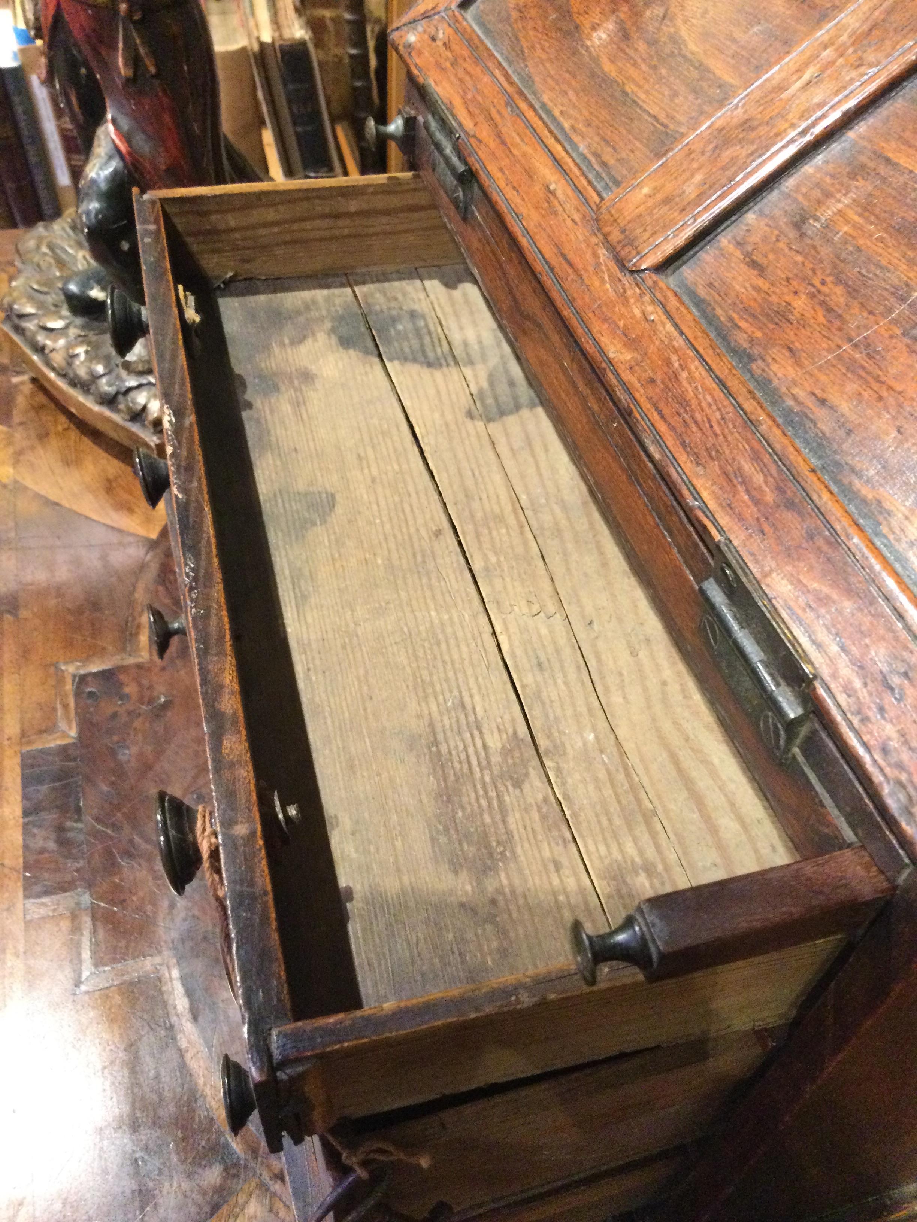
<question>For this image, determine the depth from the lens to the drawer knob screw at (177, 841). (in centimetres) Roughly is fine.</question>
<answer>38 cm.</answer>
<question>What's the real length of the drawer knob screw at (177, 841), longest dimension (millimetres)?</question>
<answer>28 mm.</answer>
